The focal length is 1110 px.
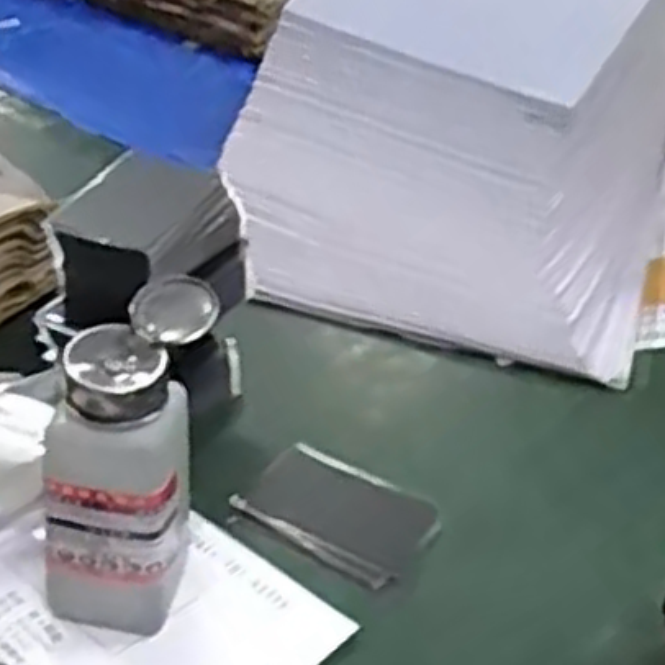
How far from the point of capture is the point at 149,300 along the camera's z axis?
452 mm

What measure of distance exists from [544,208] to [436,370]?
156 mm

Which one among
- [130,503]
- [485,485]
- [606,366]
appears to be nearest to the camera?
[130,503]

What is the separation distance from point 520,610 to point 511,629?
0.013 m

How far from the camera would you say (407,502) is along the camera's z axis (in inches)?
22.03

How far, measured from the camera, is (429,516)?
21.81 inches

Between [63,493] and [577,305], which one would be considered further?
[577,305]

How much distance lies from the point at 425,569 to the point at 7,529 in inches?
7.79

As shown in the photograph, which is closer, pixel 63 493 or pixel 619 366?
pixel 63 493

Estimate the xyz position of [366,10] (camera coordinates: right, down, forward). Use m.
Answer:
(0.027, -0.262, 0.915)

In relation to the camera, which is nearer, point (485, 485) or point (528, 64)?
point (485, 485)

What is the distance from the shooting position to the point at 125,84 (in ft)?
3.554

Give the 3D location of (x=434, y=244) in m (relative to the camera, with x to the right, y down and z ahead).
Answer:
(0.066, -0.056, 0.724)

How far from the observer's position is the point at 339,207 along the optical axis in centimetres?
73.6

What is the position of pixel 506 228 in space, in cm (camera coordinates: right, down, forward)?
(11.3, -6.7, 73.2)

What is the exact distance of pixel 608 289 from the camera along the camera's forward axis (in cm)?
72.6

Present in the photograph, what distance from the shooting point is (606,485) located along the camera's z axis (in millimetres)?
593

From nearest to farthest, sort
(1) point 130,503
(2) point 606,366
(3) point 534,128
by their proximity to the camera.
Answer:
(1) point 130,503
(2) point 606,366
(3) point 534,128

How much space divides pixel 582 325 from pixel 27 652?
14.95 inches

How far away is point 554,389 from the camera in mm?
662

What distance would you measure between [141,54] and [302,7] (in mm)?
253

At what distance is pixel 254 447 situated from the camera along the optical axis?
1.929 ft

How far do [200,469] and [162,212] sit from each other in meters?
0.132
